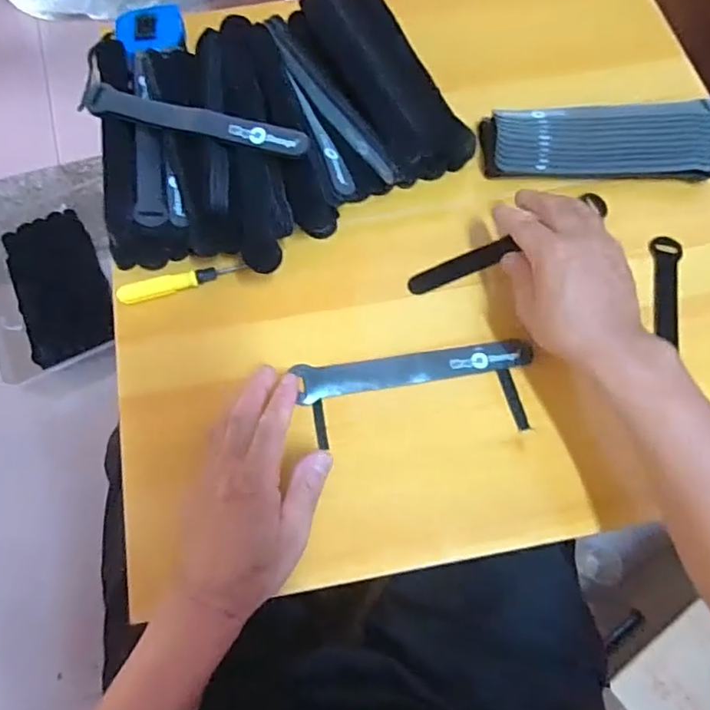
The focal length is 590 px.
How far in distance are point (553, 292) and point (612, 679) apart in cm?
49.1

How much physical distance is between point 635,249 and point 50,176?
1.071m

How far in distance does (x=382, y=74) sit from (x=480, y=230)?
0.164 meters

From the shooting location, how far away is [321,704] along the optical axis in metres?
0.472

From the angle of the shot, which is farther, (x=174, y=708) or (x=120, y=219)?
(x=120, y=219)

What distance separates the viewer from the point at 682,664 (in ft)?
2.208

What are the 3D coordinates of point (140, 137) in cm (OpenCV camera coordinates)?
(-18.6, -18.9, 49.0)

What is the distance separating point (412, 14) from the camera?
659 mm

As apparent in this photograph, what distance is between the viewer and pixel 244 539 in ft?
1.241

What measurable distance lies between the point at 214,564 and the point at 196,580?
1.6 cm

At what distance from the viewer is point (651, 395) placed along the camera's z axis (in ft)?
1.240

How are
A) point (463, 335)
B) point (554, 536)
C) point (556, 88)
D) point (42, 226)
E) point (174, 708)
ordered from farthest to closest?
point (42, 226) → point (556, 88) → point (463, 335) → point (554, 536) → point (174, 708)

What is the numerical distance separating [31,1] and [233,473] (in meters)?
1.316

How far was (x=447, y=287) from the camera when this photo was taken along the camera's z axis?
1.687 feet

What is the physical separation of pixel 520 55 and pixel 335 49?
0.238 metres

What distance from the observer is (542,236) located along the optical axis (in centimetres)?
42.9

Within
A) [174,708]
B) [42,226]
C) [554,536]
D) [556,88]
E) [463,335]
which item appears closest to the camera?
[174,708]

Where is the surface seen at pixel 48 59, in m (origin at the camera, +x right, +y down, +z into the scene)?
(-0.685, -0.661, 1.242)

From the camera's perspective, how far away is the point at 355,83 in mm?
518

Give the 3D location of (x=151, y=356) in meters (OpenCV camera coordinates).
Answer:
(-0.167, 0.001, 0.469)

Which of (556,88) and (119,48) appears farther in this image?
(556,88)

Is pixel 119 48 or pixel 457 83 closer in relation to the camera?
pixel 119 48

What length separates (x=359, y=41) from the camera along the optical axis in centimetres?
52.3
